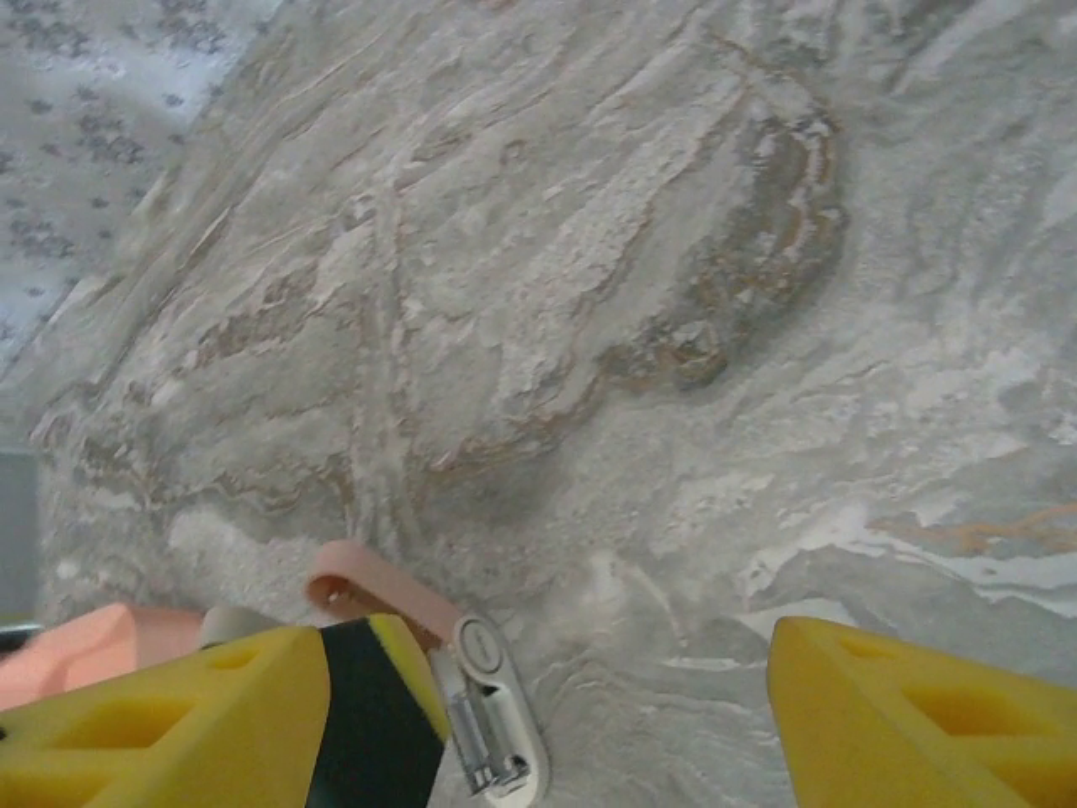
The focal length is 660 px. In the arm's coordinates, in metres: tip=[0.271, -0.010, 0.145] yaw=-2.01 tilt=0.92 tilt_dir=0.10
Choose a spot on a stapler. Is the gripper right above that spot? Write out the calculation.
Stapler: pixel (488, 716)
Where the gripper would land: (794, 629)
Offset right in the image: about -0.106 m
Offset up in the image: about -0.028 m
Image right, in the arm's axes = (cos(yaw), sin(yaw)) = (cos(-2.01), sin(-2.01)) = (-0.425, -0.905)
Image up, in the arm's axes = (-sin(yaw), cos(yaw)) = (0.905, -0.425)
Move = offset right * image right + offset up * image up = -0.106 * (-0.425, -0.905) + (-0.028) * (0.905, -0.425) = (0.020, 0.108) m
New position = tip + move = (0.271, -0.010) + (0.020, 0.108) = (0.291, 0.098) m
Length of the move = sqrt(0.020^2 + 0.108^2) = 0.110 m
Lined up (within 0.02 m)? 0.110 >= 0.02, so no
